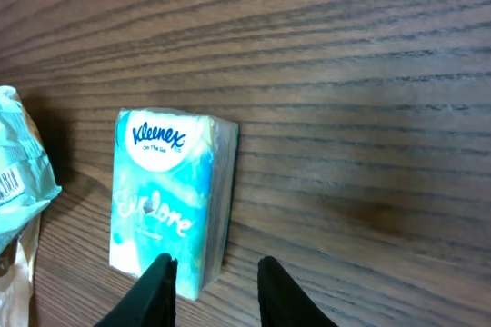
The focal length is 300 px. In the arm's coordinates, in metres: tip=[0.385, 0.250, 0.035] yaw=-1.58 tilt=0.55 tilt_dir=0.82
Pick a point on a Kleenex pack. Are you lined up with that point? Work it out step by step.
Kleenex pack: at (175, 144)
Where the gripper would land: (264, 233)
Gap right in the image ≈ -0.029 m
Gap up in the image ≈ 0.040 m
Image right, in the arm's axes = (cos(yaw), sin(yaw)) = (cos(-1.58), sin(-1.58)) = (-0.009, -1.000)
Image up, in the arm's axes = (-sin(yaw), cos(yaw)) = (1.000, -0.009)
Move = gap right × image right + gap up × image up = -0.029 × (-0.009, -1.000) + 0.040 × (1.000, -0.009) = (0.040, 0.029) m
New position = tip + move = (0.385, 0.250) + (0.040, 0.029) = (0.425, 0.279) m
Distance to move = √(0.040² + 0.029²) = 0.049 m
Lined up (within 0.02 m)? 0.049 ≥ 0.02, so no
